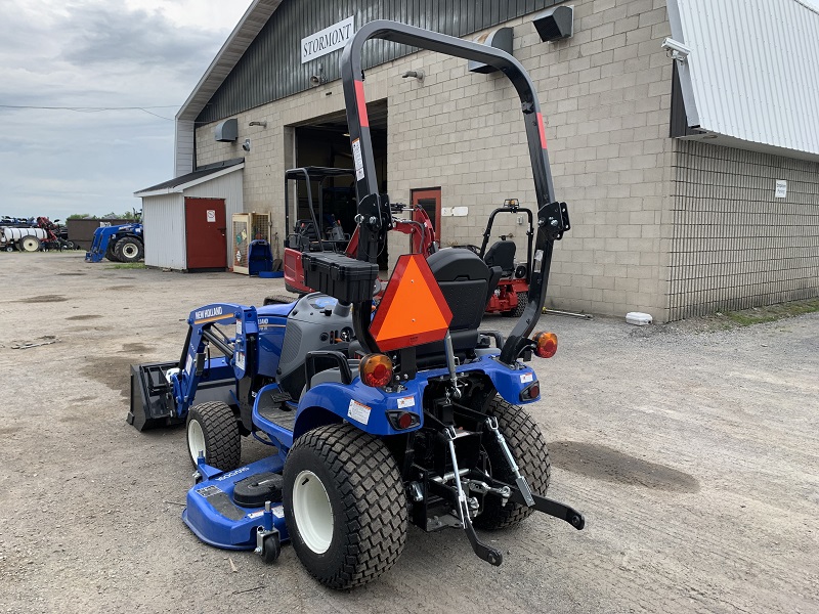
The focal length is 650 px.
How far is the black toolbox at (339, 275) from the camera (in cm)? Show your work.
Edge pixels: (303, 267), (374, 287)
True size ≈ 28.2 cm
Apparent size = √((374 - 303)² + (287 - 267)²) = 74 px
Distance = focal length · true size / apparent size = 650 · 28.2 / 74 = 247.7 cm
